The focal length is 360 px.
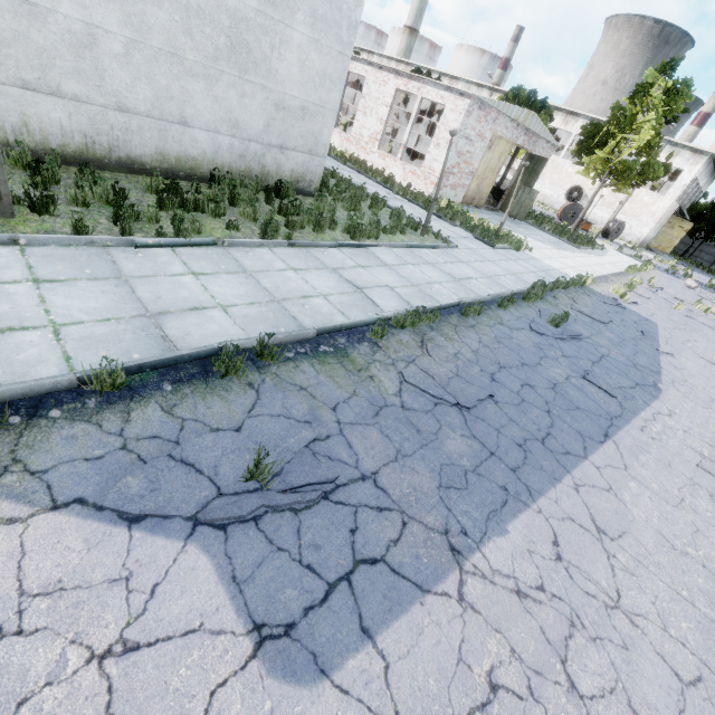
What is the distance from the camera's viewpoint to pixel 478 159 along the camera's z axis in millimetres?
20797

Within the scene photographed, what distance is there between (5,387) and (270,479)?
2.49 metres

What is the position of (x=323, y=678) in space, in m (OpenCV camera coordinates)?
(-0.23, 2.18, 2.42)

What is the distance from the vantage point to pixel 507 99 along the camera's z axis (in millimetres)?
32031

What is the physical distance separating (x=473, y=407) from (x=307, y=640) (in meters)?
3.77

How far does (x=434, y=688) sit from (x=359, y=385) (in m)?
3.20

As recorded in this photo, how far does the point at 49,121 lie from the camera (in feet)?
23.5

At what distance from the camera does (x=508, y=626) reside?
10.1 ft

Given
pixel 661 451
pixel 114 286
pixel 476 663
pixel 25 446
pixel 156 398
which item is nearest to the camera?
pixel 476 663

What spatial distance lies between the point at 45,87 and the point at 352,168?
49.5 feet

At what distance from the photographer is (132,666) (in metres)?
2.18

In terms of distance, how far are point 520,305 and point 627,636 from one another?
327 inches

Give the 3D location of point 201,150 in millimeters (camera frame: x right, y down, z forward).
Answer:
(-4026, -5353, 9234)

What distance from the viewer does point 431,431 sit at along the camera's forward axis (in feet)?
15.6

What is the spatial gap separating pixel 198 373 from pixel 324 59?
1011 cm

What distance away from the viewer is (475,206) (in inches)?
932

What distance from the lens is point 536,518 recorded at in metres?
4.15

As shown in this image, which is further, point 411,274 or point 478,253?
point 478,253

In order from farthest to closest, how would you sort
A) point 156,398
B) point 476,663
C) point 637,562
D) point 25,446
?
1. point 637,562
2. point 156,398
3. point 25,446
4. point 476,663

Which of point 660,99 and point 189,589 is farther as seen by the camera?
point 660,99

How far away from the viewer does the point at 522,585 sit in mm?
3428

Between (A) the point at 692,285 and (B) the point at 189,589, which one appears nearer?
(B) the point at 189,589

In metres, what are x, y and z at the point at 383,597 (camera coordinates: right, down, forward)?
(0.22, 1.98, 2.95)
